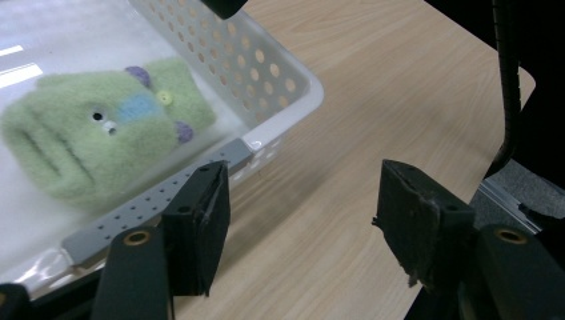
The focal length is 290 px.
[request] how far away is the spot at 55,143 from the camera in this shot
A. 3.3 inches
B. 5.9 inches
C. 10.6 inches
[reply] B. 5.9 inches
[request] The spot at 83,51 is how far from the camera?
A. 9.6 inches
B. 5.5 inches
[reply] A. 9.6 inches
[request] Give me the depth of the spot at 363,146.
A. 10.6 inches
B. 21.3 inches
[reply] A. 10.6 inches
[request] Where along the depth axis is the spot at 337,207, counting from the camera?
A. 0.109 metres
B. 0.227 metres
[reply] B. 0.227 metres
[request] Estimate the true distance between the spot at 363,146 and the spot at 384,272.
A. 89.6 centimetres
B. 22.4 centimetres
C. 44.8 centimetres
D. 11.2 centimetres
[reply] D. 11.2 centimetres
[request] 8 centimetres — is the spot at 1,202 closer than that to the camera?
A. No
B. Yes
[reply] A. No
